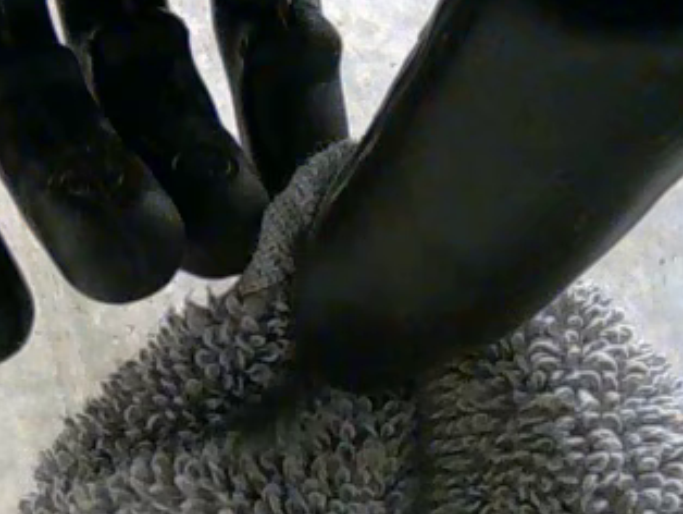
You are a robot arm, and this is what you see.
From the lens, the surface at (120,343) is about 68.1 centimetres away.
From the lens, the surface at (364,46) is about 91.9 centimetres away.
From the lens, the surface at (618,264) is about 98.3 centimetres away.
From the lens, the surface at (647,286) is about 99.6 centimetres away.
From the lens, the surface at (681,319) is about 100.9 centimetres away.
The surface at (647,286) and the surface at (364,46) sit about 40.8 centimetres from each other.
